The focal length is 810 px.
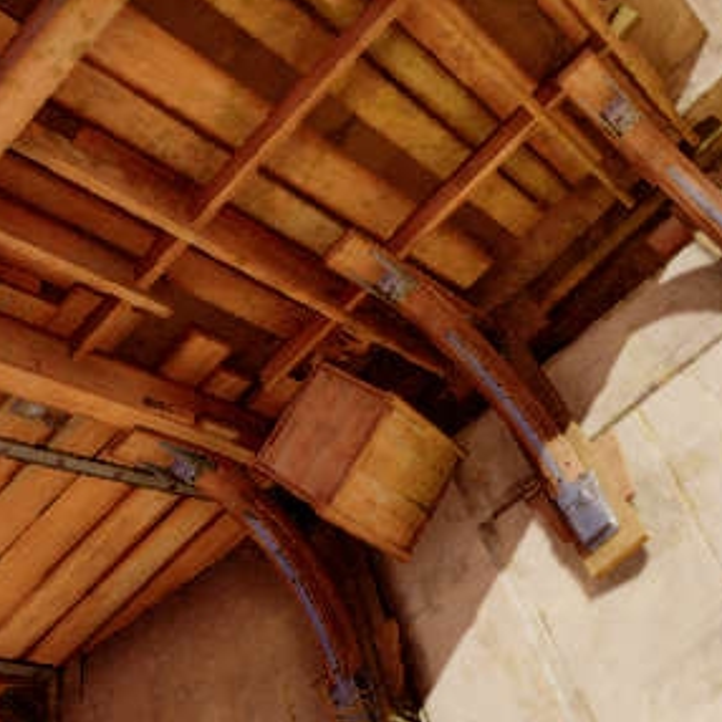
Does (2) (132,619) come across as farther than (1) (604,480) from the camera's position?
Yes

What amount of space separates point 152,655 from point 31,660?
0.72 meters

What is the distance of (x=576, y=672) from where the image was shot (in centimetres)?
331

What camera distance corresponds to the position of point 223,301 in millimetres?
3819

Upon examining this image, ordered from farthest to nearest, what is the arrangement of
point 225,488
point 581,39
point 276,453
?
point 225,488, point 276,453, point 581,39

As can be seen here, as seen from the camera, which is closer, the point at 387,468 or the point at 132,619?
the point at 387,468

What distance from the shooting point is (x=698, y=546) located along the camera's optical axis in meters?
3.23

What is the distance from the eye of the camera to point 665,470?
341cm

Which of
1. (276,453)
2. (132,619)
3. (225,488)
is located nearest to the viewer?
(276,453)

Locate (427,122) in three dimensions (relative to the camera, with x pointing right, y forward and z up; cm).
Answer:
(30, 344, 107)

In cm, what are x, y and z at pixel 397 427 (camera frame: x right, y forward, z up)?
(17, 356, -26)

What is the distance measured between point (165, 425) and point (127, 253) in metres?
0.79

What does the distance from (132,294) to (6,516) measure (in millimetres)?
1299

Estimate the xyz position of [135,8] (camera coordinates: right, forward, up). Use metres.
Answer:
(-0.80, 2.79, 1.27)

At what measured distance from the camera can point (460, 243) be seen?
4.00 metres

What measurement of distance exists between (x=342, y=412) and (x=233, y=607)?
137cm

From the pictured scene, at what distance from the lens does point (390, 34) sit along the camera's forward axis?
3.09 metres

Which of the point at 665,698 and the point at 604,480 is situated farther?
the point at 604,480

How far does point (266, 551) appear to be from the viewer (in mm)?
4083

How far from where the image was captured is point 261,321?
13.1ft

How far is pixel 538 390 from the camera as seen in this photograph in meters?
3.82

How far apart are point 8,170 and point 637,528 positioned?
9.18ft

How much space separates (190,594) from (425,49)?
3.11 m
